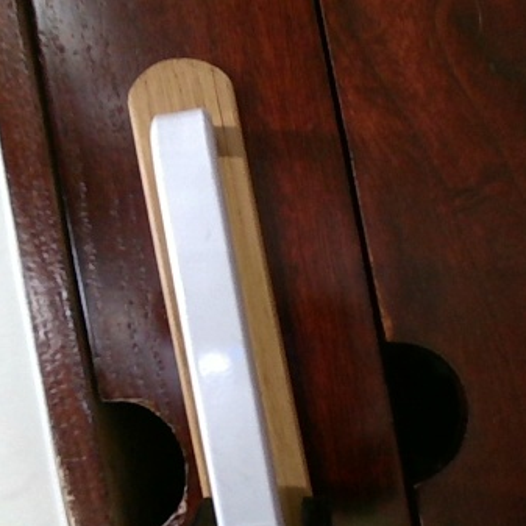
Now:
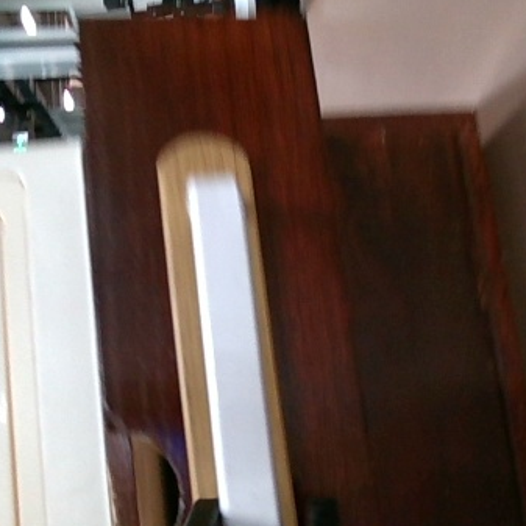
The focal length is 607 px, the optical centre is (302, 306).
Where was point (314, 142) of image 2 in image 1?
moved
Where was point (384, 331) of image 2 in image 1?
[509, 200]
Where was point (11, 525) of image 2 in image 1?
out of view
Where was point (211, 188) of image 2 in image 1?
moved
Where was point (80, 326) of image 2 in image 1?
out of view
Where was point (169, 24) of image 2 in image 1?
out of view
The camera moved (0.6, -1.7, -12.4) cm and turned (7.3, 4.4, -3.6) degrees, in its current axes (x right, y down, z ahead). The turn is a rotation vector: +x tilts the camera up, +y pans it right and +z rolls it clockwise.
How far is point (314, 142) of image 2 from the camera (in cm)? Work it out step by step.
Match in image 1: it moved, so can't triangulate
Depth by eye ~ 19.8 cm
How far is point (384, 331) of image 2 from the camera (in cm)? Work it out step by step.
Match in image 1: (509, 200)
Lens distortion: small
Corrected for the turn = (509, 200) rotated by (-7.3, -4.4, 3.6) degrees = (460, 291)
Shift in x = 460 - 384 = 76 px
Pixels from centre = 460 - 302 = 158 px
Depth = (focal length * move right - pixels from centre * move ahead) / shift = (607 * 0.6 - 158 * (-12.4)) / 76 = (364.2 - (-1959.2)) / 76 = 2323.4 / 76 = 30.6 cm
